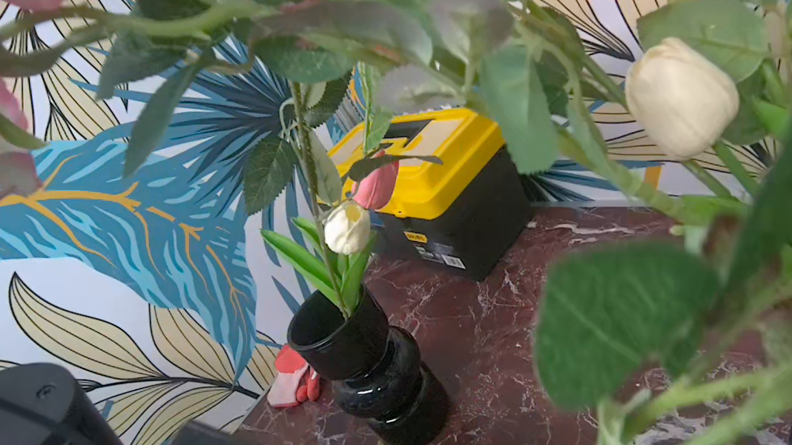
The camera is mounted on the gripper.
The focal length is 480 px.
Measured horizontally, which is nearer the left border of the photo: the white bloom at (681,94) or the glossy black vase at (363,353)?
the glossy black vase
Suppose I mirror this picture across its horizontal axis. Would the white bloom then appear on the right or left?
right
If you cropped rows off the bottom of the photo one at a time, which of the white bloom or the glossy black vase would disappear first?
the glossy black vase
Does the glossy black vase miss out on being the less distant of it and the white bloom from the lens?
yes
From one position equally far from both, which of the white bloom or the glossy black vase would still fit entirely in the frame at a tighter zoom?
the white bloom
